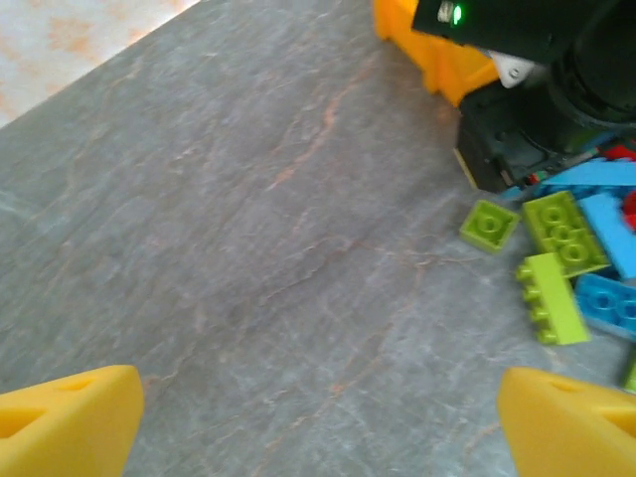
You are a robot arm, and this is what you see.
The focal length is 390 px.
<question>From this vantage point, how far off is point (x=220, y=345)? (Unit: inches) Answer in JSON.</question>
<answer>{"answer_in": 14.1}</answer>
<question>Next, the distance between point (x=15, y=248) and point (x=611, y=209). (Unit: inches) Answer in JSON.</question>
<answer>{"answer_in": 23.7}</answer>
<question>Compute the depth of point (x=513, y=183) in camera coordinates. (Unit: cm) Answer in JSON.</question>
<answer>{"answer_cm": 23.0}</answer>
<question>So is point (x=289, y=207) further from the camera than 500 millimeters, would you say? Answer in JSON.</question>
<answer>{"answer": false}</answer>
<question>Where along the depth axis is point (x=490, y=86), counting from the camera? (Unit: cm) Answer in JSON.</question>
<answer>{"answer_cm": 23.1}</answer>
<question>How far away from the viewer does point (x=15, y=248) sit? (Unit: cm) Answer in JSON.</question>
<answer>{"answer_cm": 46.4}</answer>
